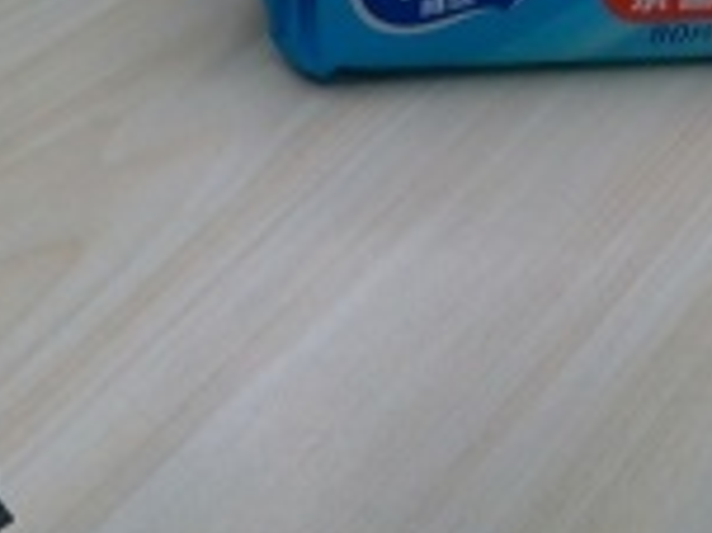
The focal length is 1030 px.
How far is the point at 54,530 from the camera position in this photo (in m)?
0.156

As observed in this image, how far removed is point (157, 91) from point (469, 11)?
0.070 meters

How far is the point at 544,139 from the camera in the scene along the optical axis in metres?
0.212

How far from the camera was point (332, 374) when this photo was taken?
6.84 inches

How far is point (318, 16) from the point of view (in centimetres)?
21.2

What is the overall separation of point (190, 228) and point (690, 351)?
0.094 meters

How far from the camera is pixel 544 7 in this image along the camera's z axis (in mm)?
211

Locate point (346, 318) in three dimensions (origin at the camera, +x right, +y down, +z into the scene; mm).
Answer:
(-2, 9, 182)

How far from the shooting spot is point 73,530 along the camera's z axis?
0.156 meters

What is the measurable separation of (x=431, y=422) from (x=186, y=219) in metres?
0.066

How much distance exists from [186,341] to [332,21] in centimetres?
7.5

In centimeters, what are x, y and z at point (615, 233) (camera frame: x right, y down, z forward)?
(4.9, -0.6, 19.3)

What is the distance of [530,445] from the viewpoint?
6.42 inches

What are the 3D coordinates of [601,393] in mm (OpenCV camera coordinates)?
(40, 21, 169)

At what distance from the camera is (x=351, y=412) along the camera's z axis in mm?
168

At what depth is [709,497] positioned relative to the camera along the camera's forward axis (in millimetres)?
156

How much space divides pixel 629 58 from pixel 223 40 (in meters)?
0.092
